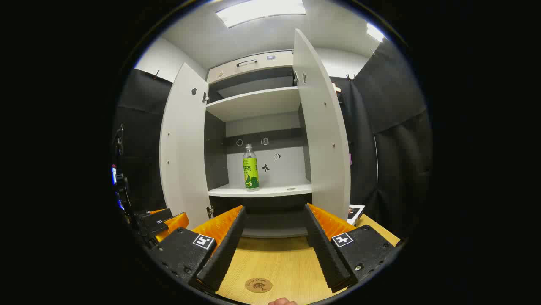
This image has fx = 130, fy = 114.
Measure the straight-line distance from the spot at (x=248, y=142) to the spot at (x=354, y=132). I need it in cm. 87.5
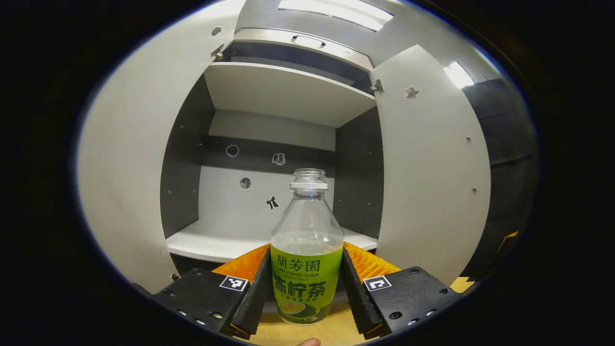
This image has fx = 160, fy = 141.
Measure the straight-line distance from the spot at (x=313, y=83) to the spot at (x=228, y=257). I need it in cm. 45.8
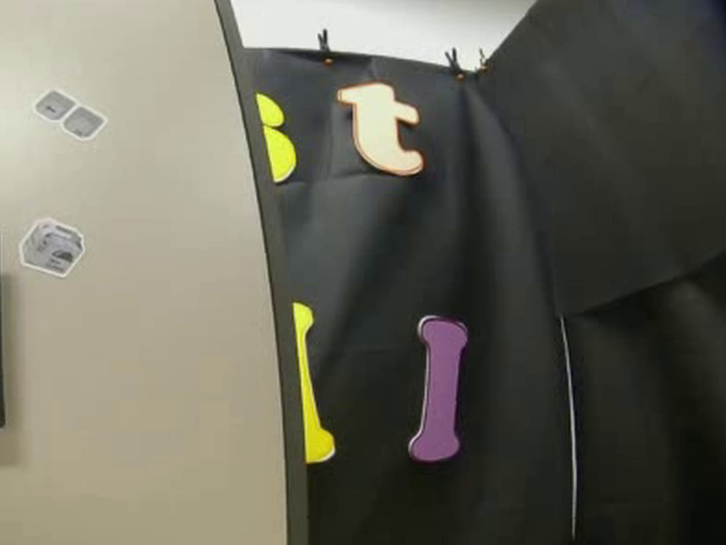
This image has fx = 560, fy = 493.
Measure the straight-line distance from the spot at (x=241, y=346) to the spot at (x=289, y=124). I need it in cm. 80.5
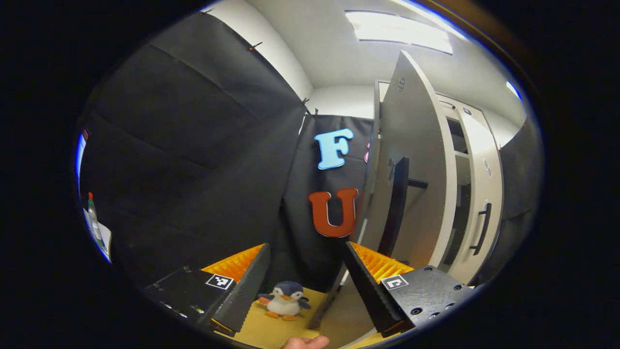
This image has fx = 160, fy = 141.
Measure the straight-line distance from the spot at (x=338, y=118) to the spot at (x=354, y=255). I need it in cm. 136.9
